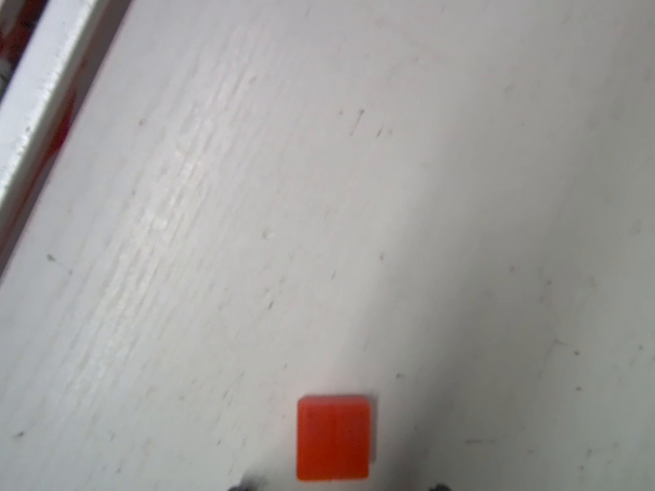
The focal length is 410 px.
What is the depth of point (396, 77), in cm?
10.0
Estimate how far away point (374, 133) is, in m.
0.099
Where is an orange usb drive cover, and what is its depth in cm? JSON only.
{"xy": [332, 438], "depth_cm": 9.7}
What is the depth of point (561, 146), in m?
0.105
